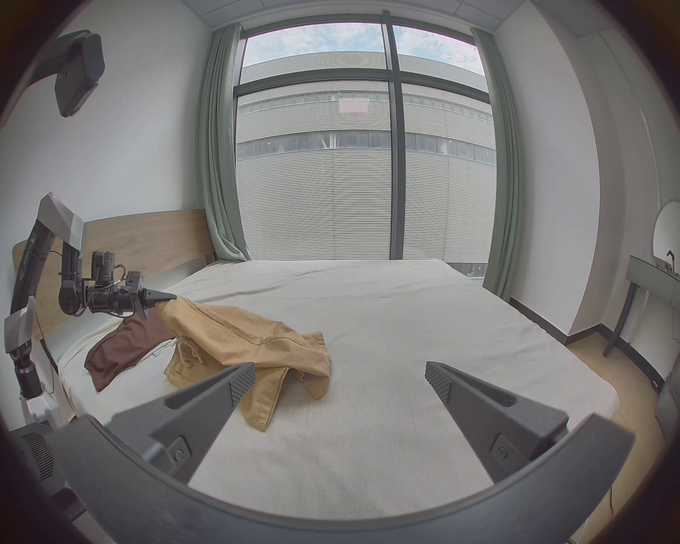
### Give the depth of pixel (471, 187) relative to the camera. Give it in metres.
~1.281 m.

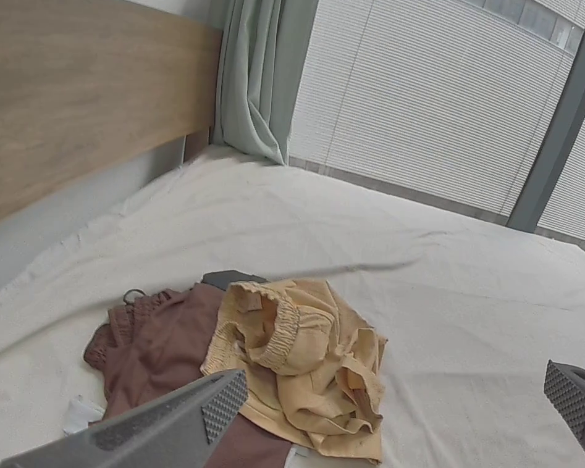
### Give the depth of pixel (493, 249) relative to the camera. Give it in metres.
~1.052 m.

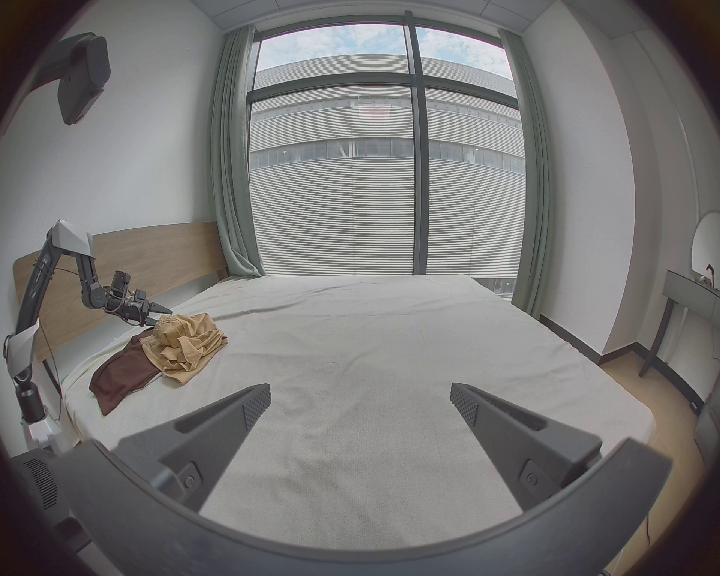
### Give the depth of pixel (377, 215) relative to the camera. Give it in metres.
~1.455 m.

